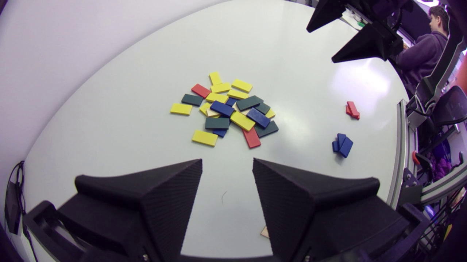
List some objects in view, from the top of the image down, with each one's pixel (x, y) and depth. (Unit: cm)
1. yellow block: [214, 76]; 36.9 cm
2. yellow block: [239, 84]; 35.3 cm
3. yellow block: [223, 87]; 35.0 cm
4. red block: [198, 89]; 34.9 cm
5. yellow block: [232, 93]; 33.4 cm
6. yellow block: [212, 97]; 33.2 cm
7. dark green block: [195, 100]; 33.2 cm
8. dark blue block: [216, 106]; 31.0 cm
9. yellow block: [182, 109]; 32.2 cm
10. dark blue block: [254, 114]; 30.1 cm
11. yellow block: [237, 117]; 30.1 cm
12. dark green block: [219, 123]; 29.6 cm
13. dark blue block: [221, 133]; 29.2 cm
14. yellow block: [199, 136]; 28.9 cm
15. red block: [252, 139]; 28.4 cm
16. dark blue block: [344, 149]; 25.2 cm

